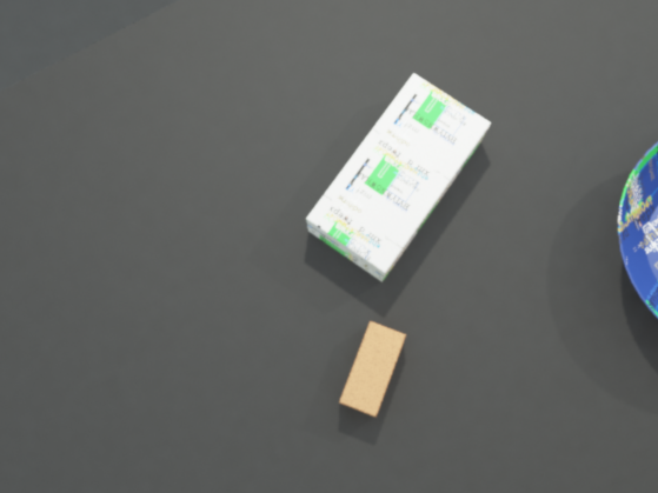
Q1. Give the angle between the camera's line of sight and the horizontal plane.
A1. 78 degrees

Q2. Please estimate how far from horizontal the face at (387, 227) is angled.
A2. 0 degrees

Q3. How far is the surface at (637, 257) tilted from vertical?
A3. 43 degrees

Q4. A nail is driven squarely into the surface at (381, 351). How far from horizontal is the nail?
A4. 90 degrees

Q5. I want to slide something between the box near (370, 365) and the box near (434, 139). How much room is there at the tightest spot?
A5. 3.5 centimeters

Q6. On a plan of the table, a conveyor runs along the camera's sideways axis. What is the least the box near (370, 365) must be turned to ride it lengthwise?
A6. 69 degrees

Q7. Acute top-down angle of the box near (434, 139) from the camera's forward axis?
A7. 40 degrees

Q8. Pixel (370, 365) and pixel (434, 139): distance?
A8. 17.5 centimeters

